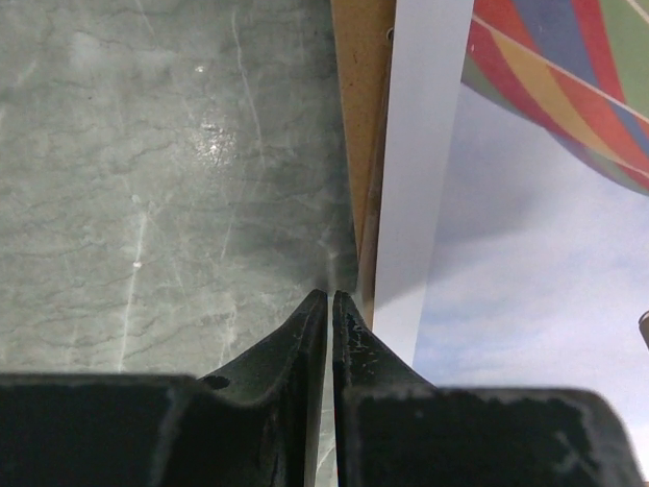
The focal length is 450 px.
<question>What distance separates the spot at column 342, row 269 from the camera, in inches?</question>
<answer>5.8 in</answer>
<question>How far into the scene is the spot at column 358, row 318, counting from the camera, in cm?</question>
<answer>11.4 cm</answer>
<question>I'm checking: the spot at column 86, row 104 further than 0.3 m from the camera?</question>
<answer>nope</answer>
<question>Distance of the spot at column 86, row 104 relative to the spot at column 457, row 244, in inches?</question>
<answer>4.2 in</answer>
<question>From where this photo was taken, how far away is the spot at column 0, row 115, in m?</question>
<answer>0.112 m</answer>
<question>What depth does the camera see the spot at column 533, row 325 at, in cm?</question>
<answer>16.0 cm</answer>
